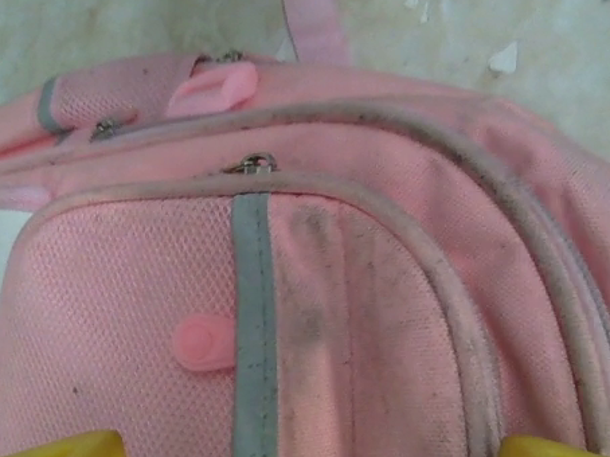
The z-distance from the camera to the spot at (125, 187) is 15 cm.
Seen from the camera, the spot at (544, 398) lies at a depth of 10 cm.
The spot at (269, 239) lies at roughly 12 cm from the camera.
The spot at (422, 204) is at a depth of 12 cm.
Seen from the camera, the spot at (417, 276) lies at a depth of 11 cm.
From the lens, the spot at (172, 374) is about 13 cm away.
